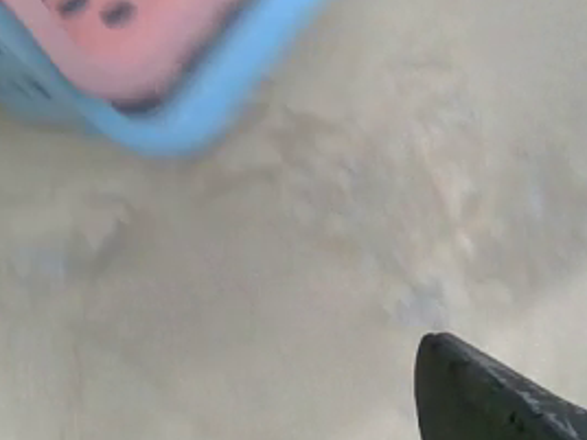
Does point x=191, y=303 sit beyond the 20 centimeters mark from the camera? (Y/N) Y
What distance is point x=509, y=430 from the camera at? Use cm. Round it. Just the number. 11
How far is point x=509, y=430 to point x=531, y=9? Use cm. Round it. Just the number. 30
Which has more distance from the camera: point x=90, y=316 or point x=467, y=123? point x=467, y=123
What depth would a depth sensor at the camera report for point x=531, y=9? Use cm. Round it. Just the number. 37
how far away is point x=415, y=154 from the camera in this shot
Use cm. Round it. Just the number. 34
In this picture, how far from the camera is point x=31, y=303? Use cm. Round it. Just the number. 25
